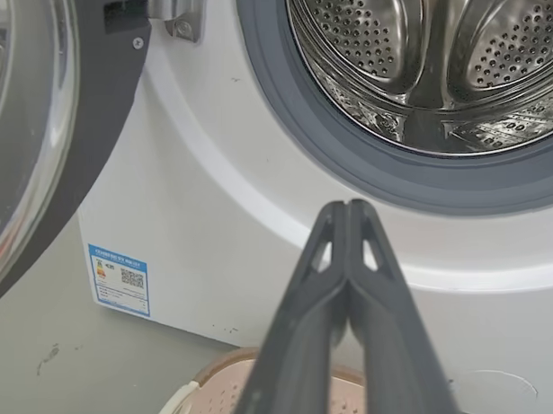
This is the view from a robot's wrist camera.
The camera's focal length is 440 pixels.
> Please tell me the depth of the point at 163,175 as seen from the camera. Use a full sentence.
The distance from the camera to the point at 163,175 is 426 mm.
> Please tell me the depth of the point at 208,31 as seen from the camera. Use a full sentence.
The distance from the camera to the point at 208,31 is 347 mm.
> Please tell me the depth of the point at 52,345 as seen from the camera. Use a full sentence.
The distance from the camera to the point at 52,345 is 594 mm.
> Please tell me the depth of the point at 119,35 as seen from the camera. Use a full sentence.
The distance from the camera to the point at 119,35 is 288 mm.
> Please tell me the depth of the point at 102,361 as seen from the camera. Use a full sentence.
The distance from the camera to the point at 102,361 is 585 mm.
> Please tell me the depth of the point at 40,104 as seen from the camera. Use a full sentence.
The distance from the camera to the point at 40,104 is 197 mm.
